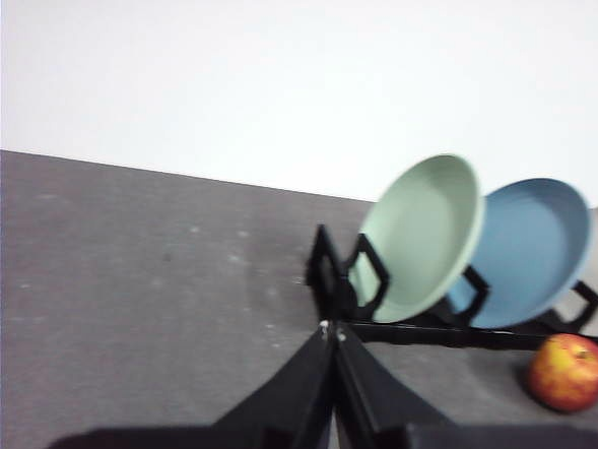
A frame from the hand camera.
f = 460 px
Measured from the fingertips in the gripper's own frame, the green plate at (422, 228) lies 10.4 centimetres to the right, 9.5 centimetres down and 38.6 centimetres forward.
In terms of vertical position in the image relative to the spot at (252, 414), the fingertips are further up.
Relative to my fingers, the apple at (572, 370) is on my right.
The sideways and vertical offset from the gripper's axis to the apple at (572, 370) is 22.4 centimetres to the right and 19.0 centimetres down.
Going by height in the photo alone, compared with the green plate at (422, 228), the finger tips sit lower.
